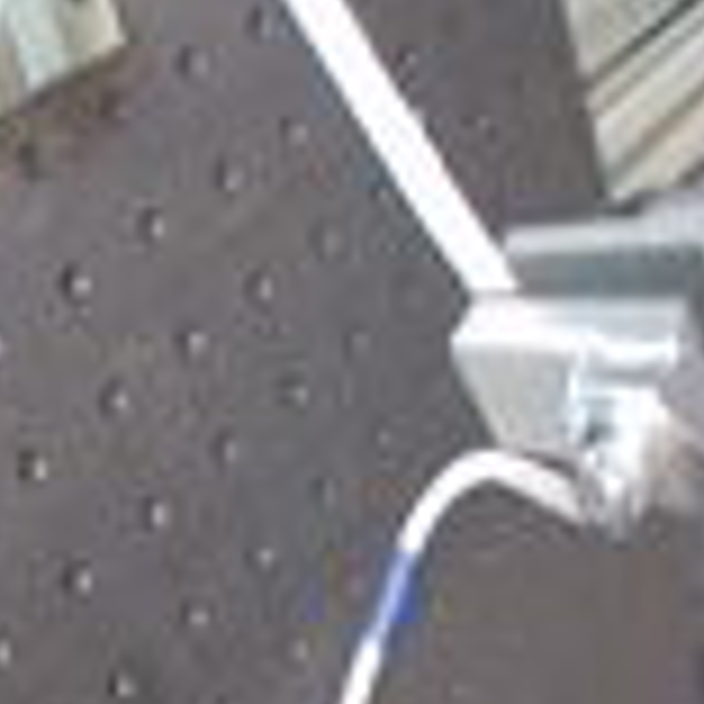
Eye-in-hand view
Estimate depth: pixel (284, 672). Use cm.
Answer: 27.6
Which of pixel (338, 636) or pixel (157, 609) is the shorter distance from the camera?
Answer: pixel (157, 609)
How far away does pixel (356, 338) sit from the point where this was shot, in cm?
Answer: 29.5
What's the depth of pixel (40, 663) in this frame, in cm?
Answer: 22.9
Tell me the distance between pixel (157, 609) and pixel (284, 672). Use cm.
Answer: 4.5
How far would I have to move to get from pixel (356, 338) to pixel (40, 663) in a straight line, in cm?
Answer: 12.1
Length of the straight line joining pixel (13, 500) and pixel (185, 4), in cm?
Answer: 11.0
